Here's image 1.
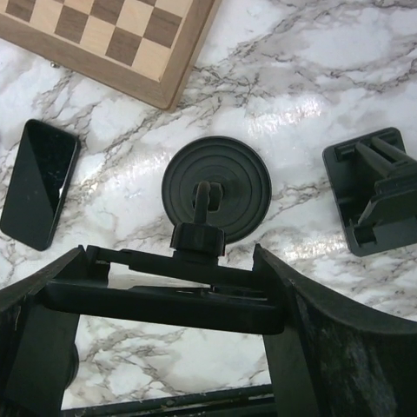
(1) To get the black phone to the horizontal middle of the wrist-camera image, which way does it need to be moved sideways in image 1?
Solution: right
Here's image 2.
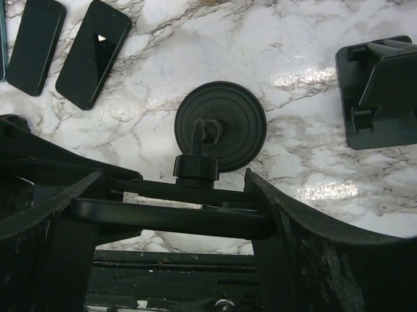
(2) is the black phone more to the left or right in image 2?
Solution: left
